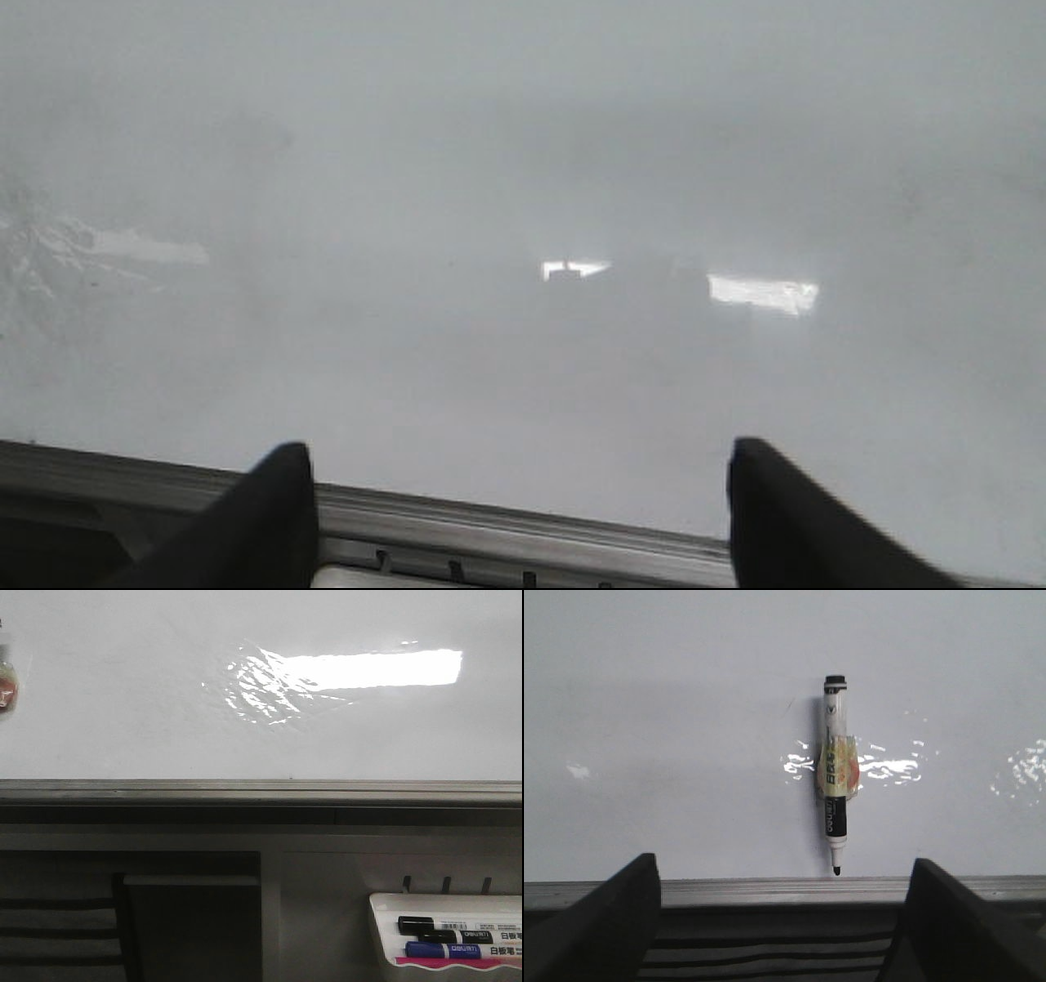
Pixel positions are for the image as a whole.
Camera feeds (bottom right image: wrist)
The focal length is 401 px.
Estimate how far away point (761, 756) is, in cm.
28.7
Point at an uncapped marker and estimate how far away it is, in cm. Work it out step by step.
Pixel: (834, 786)
Edges: (834, 675), (837, 875)
Size in the image = √((837 − 834)² + (875 − 675)²) = 200 px
Physical size ≈ 13.5 cm
Depth = focal length × physical size ÷ size in the image = 401 × 13.5 ÷ 200 = 27.1 cm
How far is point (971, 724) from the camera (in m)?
0.293
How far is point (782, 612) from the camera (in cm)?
28.0
